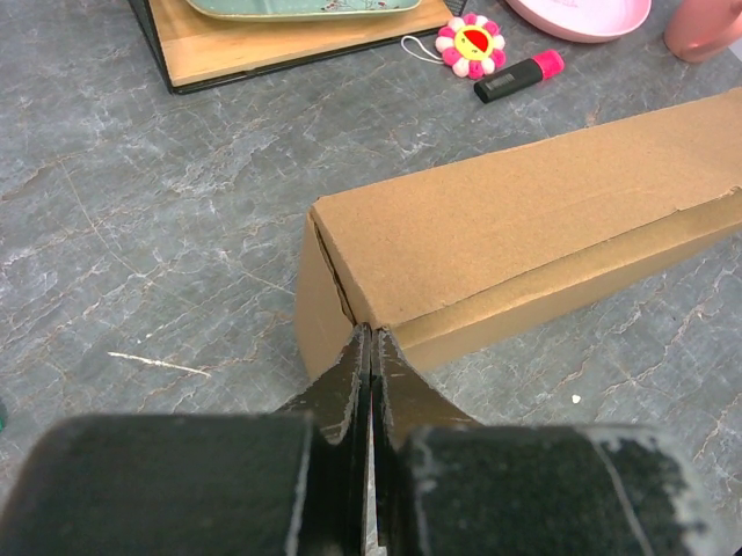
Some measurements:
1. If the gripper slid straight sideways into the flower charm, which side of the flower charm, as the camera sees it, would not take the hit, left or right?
right
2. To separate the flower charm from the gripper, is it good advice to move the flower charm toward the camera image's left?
no
